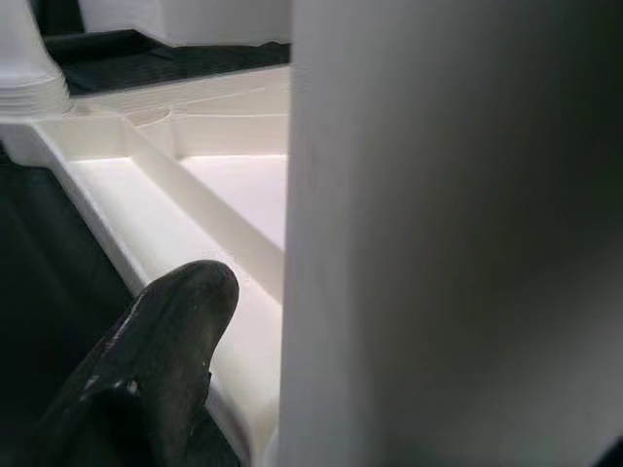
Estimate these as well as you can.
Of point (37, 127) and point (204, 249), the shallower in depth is point (204, 249).
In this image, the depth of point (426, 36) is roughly 0.057m.
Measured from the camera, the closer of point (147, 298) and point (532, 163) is point (532, 163).
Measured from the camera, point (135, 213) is 0.207m away.
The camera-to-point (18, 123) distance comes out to 0.249m.
